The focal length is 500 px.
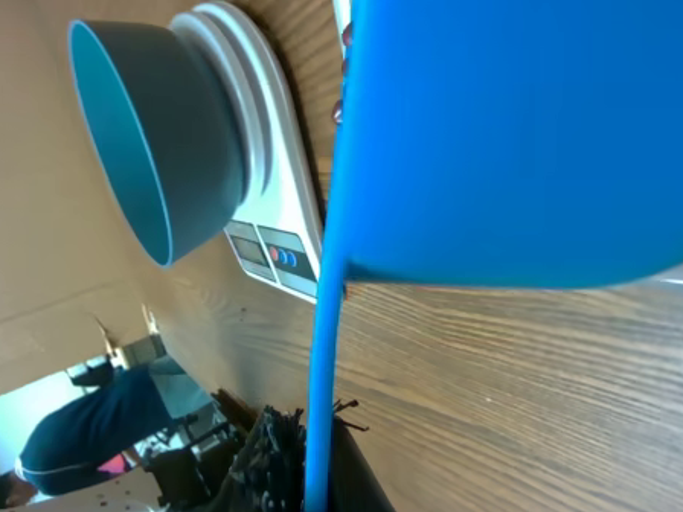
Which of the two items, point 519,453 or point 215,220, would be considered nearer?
point 519,453

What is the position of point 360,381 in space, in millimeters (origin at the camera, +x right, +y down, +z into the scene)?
(14, 98, 388)

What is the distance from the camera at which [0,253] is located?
3.174 feet

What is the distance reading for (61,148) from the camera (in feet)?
3.305

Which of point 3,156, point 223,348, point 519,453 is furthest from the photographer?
point 3,156

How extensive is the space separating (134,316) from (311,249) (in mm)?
952

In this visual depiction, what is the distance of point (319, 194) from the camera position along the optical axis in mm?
338

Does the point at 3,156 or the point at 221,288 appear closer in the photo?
the point at 221,288

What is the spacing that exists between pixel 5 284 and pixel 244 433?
2.206 feet

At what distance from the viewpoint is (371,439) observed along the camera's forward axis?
1.343ft

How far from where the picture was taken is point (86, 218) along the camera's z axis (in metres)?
1.056

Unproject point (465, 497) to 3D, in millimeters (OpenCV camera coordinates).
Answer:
(81, 158, 326)

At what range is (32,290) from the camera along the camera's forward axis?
1.011 metres

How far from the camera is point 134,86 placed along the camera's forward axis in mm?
258

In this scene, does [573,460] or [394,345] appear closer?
[573,460]

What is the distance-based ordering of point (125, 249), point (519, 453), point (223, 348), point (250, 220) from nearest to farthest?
point (519, 453), point (250, 220), point (223, 348), point (125, 249)

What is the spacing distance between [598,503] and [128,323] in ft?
3.611

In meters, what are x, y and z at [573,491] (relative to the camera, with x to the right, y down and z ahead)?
(0.113, 0.115, 0.246)

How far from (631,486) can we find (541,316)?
8.1cm

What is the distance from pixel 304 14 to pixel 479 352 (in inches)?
8.38

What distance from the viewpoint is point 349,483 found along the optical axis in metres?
0.065

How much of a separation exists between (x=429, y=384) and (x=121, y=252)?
0.978 metres

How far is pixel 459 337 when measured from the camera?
0.897 feet
